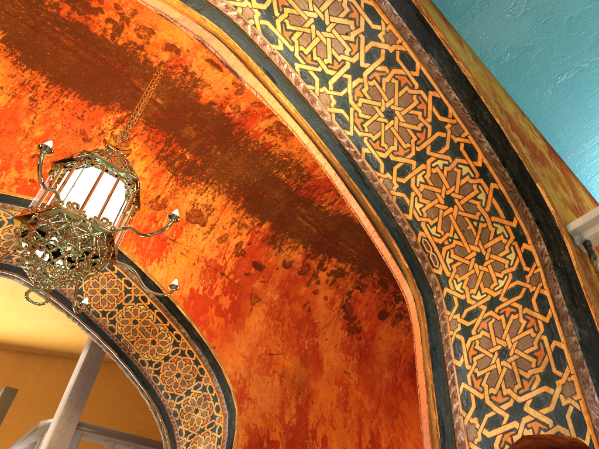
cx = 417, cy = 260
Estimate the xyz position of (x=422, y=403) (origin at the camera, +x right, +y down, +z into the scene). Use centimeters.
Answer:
(3, 87, 302)

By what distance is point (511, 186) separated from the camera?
10.2 feet

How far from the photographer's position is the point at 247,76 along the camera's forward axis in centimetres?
332

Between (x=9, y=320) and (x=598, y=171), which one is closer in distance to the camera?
(x=598, y=171)

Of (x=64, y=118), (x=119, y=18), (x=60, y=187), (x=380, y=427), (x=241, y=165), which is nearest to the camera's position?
(x=60, y=187)

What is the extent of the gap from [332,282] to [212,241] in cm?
145

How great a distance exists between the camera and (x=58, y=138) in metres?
4.07

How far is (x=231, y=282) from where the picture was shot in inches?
196

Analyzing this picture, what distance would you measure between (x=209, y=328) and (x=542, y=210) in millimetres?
3195

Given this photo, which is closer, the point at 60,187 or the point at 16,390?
the point at 60,187

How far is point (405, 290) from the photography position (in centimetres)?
353

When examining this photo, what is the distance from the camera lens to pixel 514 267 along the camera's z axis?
9.95ft

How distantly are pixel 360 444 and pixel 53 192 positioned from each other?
3.74 meters

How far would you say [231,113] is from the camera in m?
4.52

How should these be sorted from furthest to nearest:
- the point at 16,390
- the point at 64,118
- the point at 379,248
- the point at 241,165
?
the point at 16,390 > the point at 241,165 > the point at 64,118 > the point at 379,248

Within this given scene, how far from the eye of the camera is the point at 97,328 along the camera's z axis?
4.83 m

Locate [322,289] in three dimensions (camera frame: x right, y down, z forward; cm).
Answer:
(-112, 34, 575)

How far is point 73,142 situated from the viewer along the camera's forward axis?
4.14 m

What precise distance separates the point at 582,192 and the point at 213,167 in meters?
3.43

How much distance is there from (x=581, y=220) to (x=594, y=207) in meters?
1.56

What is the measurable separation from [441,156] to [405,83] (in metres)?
0.51

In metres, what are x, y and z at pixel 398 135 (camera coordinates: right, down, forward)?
(-0.15, -0.83, 3.30)
